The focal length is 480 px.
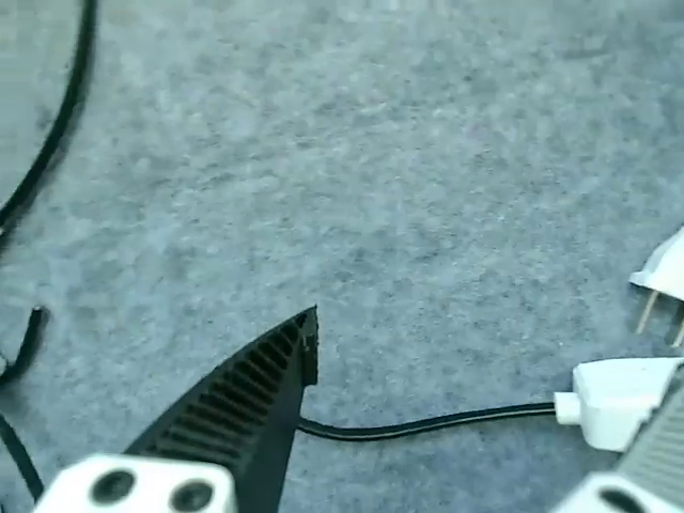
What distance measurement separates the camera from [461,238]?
166 millimetres

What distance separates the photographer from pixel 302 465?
19.0 cm

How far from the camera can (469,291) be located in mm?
169

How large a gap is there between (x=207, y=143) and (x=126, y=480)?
122 millimetres

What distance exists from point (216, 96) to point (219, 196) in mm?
34

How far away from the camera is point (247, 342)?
0.596ft

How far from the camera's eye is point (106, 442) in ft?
0.646

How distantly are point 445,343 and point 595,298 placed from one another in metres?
0.053

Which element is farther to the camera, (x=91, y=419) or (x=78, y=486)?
(x=91, y=419)

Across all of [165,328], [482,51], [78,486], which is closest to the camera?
[78,486]

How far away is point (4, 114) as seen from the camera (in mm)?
176

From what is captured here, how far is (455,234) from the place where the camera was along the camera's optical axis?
0.166 m

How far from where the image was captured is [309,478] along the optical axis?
191mm

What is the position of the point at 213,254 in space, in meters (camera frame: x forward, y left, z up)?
(0.176, 0.047, 0.001)

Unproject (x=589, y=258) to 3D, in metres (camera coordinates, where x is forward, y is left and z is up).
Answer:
(0.163, -0.083, -0.001)

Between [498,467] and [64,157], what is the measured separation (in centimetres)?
19.6

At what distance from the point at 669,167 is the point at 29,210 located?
22.3 centimetres

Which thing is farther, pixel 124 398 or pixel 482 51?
pixel 124 398

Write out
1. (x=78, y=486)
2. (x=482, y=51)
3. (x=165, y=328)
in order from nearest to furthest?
(x=78, y=486), (x=482, y=51), (x=165, y=328)

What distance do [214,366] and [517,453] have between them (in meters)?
0.118

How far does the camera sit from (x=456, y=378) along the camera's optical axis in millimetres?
176

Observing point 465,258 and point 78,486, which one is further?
point 465,258

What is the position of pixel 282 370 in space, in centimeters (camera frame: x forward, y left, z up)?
(10.6, 1.3, -2.5)
